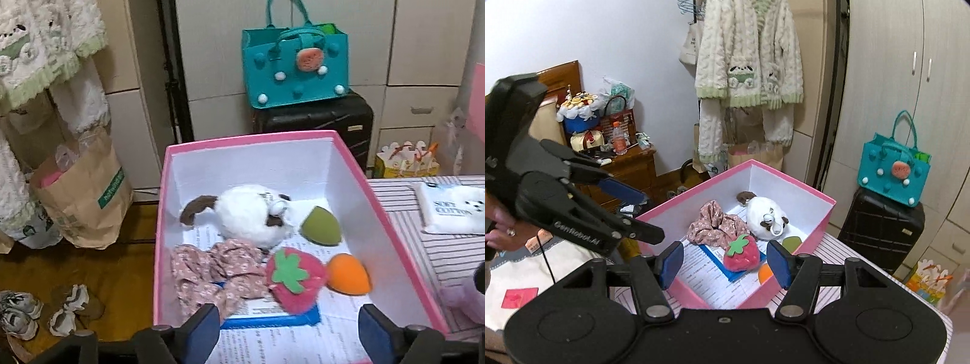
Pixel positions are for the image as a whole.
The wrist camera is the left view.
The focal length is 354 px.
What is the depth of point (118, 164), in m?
1.128
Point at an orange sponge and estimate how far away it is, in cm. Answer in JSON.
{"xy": [349, 279], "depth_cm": 36.5}
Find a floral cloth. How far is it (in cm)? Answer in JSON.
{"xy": [215, 270], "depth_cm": 35.2}
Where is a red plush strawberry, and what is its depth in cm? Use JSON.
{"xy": [295, 279], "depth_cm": 32.9}
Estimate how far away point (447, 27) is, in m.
1.040
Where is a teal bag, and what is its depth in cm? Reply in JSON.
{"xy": [295, 65], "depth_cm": 90.1}
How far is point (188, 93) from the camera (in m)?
1.063
